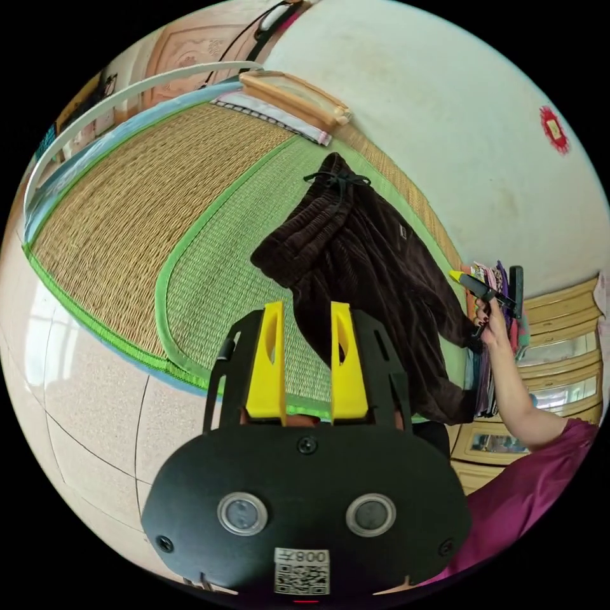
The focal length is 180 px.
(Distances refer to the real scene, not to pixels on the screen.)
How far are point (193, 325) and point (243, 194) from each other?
0.263m

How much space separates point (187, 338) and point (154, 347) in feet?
0.175

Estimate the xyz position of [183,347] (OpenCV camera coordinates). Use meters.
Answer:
(-0.174, 0.051, 0.214)

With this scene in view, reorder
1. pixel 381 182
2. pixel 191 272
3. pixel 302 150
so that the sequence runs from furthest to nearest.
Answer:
pixel 381 182
pixel 302 150
pixel 191 272

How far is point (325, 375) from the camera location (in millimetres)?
310

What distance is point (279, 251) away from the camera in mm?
283

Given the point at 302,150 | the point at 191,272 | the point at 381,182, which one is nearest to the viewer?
the point at 191,272

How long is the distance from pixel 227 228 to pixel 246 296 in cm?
12.7

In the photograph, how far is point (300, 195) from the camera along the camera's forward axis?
1.199ft

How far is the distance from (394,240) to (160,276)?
0.604 meters

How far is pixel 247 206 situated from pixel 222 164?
14.0 centimetres

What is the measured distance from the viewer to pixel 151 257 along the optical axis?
0.206m

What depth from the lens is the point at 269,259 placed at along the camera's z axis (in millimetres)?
280

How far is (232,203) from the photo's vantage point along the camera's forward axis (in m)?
0.283

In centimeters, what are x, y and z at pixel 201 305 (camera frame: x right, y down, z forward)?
(-15.6, -0.7, 23.6)

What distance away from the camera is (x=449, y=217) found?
93.4 centimetres

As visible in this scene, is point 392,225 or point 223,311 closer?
point 223,311

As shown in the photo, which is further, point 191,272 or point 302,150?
point 302,150

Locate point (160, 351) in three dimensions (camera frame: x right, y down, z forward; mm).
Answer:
(-206, 56, 197)

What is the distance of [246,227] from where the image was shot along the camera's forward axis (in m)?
0.290

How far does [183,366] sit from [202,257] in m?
0.166

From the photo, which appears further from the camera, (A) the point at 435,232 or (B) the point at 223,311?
(A) the point at 435,232

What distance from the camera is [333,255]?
13.78 inches
